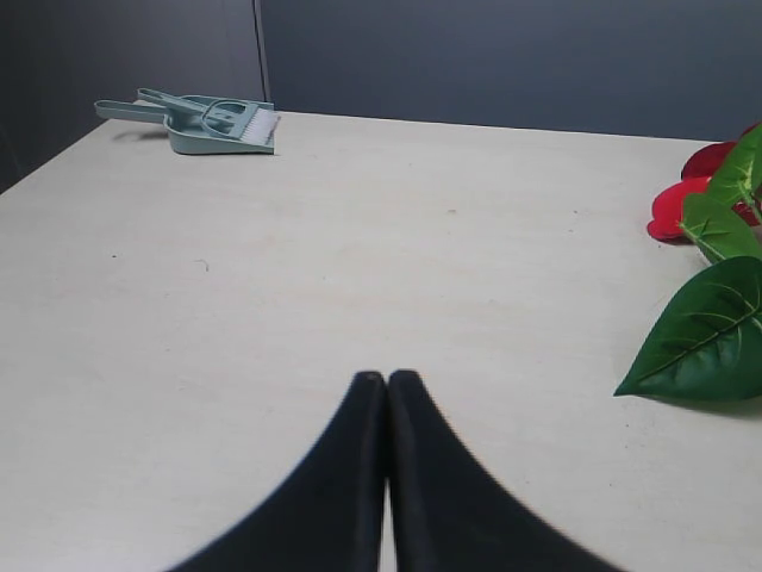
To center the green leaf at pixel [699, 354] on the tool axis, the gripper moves 18 cm right and 9 cm down.
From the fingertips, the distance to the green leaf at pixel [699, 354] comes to 28 cm.
